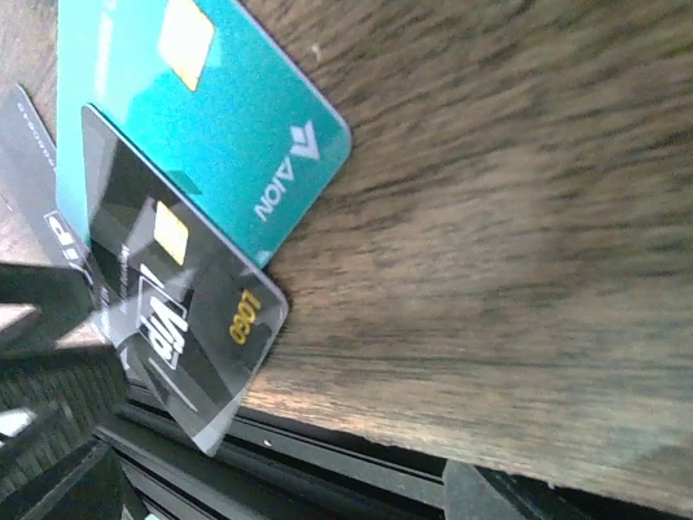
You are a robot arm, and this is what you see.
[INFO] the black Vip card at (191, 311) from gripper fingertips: 3.7 cm
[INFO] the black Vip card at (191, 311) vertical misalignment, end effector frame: 2.3 cm up
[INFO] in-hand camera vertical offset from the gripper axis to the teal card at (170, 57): 7.1 cm up
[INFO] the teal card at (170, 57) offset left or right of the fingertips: 1.6 cm to the left
